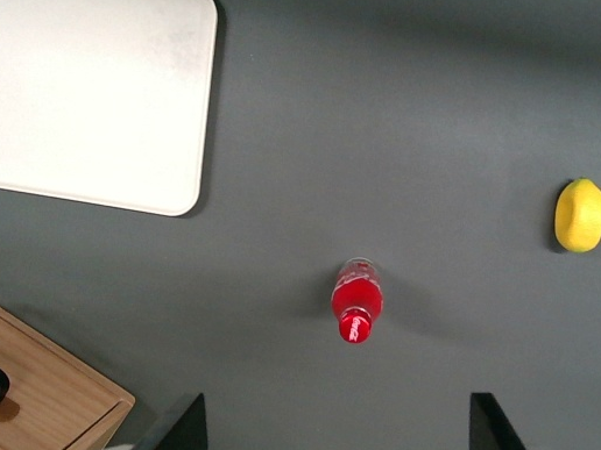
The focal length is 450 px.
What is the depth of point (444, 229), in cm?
55.8
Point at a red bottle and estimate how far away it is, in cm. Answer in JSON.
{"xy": [358, 302], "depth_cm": 40.9}
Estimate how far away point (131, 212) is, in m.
0.56
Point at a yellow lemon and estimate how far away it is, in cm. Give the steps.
Position in the image: (580, 215)
Endpoints: (580, 178), (580, 252)
Apparent size = 252 - 178 = 74 px
Real size: about 8.7 cm
Depth = focal length * real size / apparent size = 450 * 8.7 / 74 = 52.9 cm
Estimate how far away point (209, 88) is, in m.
0.53
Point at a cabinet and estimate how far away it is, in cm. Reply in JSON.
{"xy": [47, 406], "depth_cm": 50.1}
